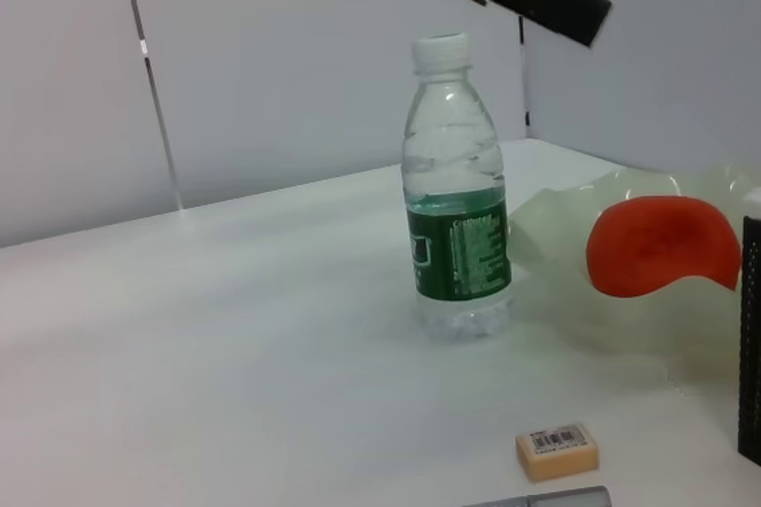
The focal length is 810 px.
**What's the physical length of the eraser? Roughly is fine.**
Roughly 3 cm

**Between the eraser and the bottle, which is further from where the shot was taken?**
The bottle

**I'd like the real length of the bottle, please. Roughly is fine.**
Roughly 18 cm

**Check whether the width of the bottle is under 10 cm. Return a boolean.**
True

